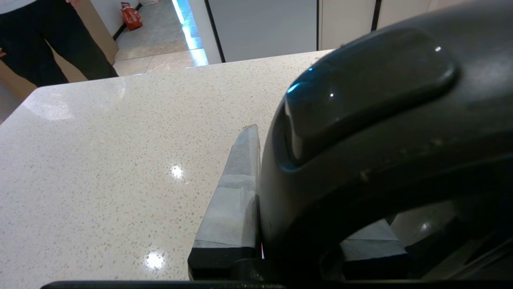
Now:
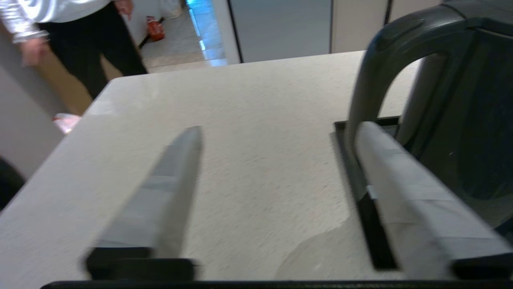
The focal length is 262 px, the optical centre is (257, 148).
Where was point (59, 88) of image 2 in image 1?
[16, 89]
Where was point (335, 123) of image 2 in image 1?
hidden
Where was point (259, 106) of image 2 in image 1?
[208, 132]
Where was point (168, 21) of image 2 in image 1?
[146, 7]
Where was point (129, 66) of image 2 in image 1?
[89, 64]
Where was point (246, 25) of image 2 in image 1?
[223, 12]
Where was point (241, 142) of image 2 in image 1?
[176, 192]
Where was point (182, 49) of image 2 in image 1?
[160, 38]
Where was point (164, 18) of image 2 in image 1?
[142, 4]
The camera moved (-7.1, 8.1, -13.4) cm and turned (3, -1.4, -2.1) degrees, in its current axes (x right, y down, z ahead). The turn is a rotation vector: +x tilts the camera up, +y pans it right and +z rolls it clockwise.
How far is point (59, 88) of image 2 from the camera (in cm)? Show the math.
In image 1: (16, 89)
Lens distortion: small
Corrected for the turn = (16, 89) rotated by (-3, 1.4, 2.1) degrees = (32, 96)
Disparity in x = 32 − 59 = -27 px
Pixels from centre = 32 − 257 = -225 px
Depth = (focal length × move right − pixels from centre × move ahead) / disparity = (262 × (-7.1) − (-225) × (-13.4)) / (-27) = (-1860.2 − 3015) / (-27) = -4875.2 / (-27) = 180.6 cm
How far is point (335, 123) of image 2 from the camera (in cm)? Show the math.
In image 1: hidden, so can't triangulate
Depth ≈ 46.0 cm
